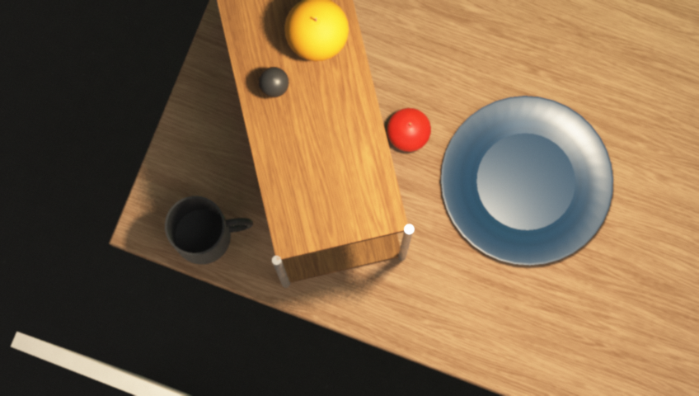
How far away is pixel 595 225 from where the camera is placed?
2.146 m

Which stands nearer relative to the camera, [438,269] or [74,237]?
[438,269]

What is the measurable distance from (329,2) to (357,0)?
35.0cm

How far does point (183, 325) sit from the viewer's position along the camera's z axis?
9.790 ft

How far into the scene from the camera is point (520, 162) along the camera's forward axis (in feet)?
7.140

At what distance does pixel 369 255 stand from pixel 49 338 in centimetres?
106.8

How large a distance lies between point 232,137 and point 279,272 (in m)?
0.302

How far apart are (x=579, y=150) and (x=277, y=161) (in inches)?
19.96

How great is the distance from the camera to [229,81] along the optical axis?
2.202m

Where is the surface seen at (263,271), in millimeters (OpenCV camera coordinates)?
(-125, 106, 2154)

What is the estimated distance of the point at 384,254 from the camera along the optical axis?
214.5cm

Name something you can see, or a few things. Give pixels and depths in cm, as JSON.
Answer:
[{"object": "mug", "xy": [201, 229], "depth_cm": 216.0}]

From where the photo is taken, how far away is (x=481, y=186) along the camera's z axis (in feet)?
7.120

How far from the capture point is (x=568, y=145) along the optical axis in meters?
2.177

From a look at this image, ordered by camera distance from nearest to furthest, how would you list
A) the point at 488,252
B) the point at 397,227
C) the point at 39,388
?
the point at 397,227, the point at 488,252, the point at 39,388

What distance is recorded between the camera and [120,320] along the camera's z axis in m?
2.986

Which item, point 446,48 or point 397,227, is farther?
point 446,48

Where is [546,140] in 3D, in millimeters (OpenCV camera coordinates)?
(290, -84, 2182)
